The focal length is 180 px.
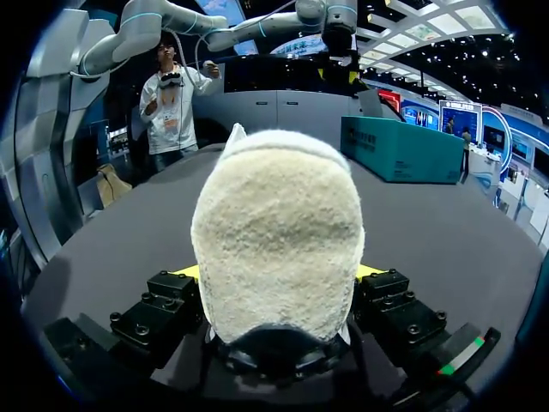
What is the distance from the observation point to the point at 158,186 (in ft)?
1.176

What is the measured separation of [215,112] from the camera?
231.4 centimetres

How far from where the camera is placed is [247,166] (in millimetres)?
55

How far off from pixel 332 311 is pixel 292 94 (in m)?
2.650

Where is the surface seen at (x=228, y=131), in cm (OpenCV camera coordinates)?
(-70.9, -94.5, 240.6)

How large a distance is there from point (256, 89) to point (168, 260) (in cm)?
266.1

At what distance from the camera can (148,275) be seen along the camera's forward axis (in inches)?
5.32

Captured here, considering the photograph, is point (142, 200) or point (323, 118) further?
point (323, 118)

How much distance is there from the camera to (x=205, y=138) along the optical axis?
7.994 feet

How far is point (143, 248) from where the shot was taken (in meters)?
0.171

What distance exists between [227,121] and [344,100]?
171.8 centimetres

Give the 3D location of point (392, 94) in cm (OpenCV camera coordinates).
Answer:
(326.8, -295.9, 383.4)

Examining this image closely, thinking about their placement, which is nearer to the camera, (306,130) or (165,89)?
(165,89)

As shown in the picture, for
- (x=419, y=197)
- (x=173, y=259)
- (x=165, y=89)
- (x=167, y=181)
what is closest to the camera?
(x=173, y=259)

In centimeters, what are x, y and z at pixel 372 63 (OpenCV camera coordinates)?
(267.0, -379.9, 358.3)

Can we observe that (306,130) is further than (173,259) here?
Yes

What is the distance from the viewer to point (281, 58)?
209.8 cm

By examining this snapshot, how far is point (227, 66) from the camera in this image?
2.137 metres

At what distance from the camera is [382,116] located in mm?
646

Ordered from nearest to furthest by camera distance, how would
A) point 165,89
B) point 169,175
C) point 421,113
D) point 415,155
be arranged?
point 415,155, point 169,175, point 165,89, point 421,113

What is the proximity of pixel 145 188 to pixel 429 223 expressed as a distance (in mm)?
570

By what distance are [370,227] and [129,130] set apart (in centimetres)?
360.0

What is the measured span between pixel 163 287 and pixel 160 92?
137.8 cm
